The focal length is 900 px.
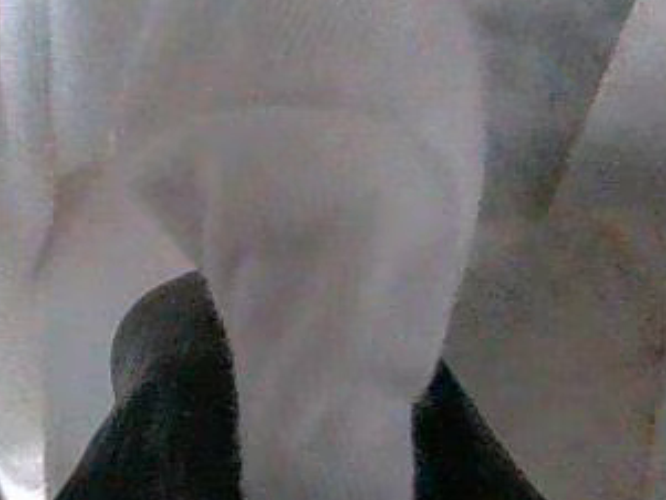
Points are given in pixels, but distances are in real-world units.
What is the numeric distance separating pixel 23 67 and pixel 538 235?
0.693 metres

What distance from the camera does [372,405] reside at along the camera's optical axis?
0.062 meters

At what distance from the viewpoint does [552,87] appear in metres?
0.808

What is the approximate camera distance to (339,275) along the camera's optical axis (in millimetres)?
62

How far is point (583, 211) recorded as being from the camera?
0.778 m

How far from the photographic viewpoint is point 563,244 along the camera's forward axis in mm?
764

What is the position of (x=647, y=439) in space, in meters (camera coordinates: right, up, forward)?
(0.240, -0.147, 0.727)

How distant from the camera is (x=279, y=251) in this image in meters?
0.062

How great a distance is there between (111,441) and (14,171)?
59mm

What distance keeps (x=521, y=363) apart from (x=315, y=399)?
68.4 cm

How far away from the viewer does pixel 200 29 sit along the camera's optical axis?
69 mm

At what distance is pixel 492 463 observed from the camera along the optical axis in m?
0.065

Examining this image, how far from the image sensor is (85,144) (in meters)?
0.101

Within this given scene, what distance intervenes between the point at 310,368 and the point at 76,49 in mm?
50

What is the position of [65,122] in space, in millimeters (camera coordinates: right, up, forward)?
(-31, 15, 100)

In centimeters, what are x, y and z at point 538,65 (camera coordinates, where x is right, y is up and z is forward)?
(17.4, 15.8, 81.3)

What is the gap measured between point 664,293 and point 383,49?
755 mm
